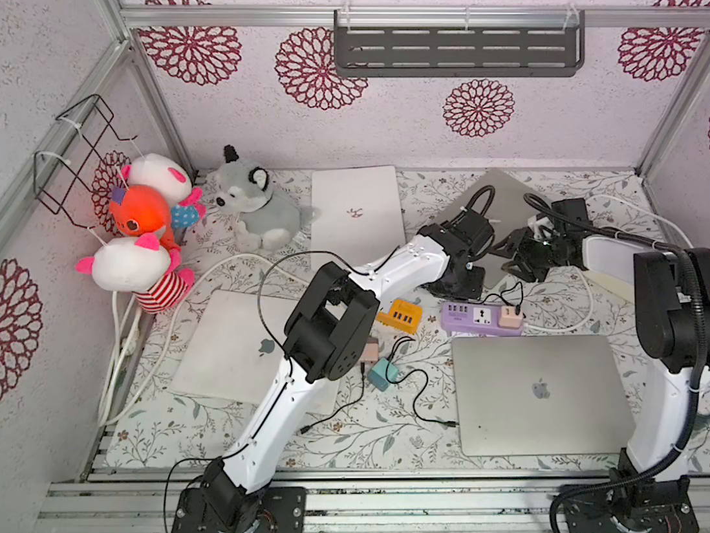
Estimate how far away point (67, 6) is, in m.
0.83
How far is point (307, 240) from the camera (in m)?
1.09
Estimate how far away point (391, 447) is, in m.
0.82
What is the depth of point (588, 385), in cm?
87.3
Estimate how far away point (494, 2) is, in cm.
94.3
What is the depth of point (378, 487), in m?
0.79
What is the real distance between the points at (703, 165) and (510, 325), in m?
0.58
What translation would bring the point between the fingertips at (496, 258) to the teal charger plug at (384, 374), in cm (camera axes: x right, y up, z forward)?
-23.6, -19.4, -16.6
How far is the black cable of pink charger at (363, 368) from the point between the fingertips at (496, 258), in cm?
36.3
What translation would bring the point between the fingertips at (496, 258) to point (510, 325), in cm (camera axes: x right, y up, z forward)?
0.5, -12.0, -10.8
